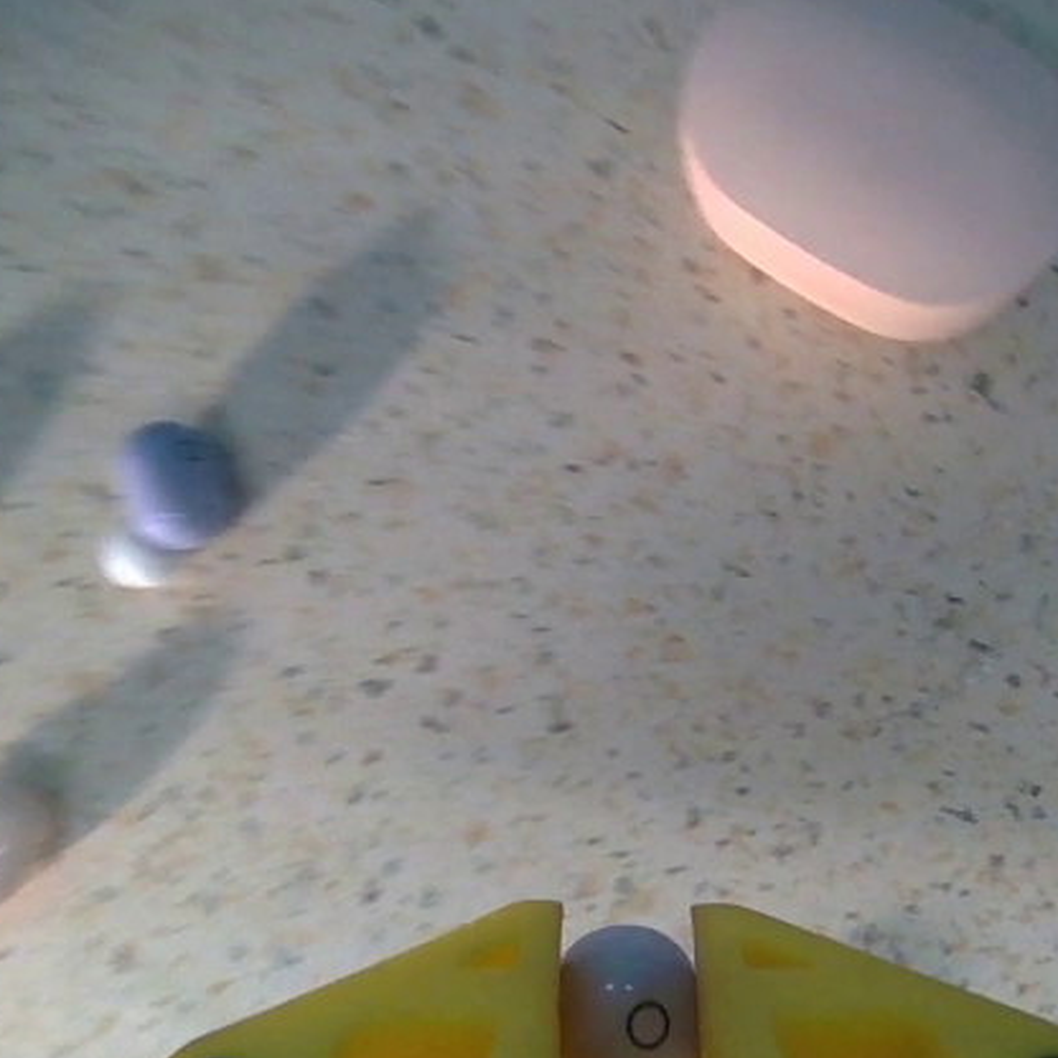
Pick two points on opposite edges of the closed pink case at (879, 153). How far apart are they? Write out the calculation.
Actual size ≈ 5.8 cm
Edge pixels: (697, 45), (1054, 256)
Apparent size = sqrt((1054 - 697)^2 + (256 - 45)^2) = 415 px
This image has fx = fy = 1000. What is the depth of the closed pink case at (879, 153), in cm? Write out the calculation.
Depth = focal length * actual size / apparent size = 1000 * 5.8 / 415 = 14.0 cm
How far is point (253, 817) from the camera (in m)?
0.168
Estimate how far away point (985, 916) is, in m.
0.156
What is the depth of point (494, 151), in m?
0.168
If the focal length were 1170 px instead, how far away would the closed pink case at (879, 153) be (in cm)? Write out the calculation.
Depth = focal length * actual size / apparent size = 1170 * 5.8 / 415 = 16.4 cm
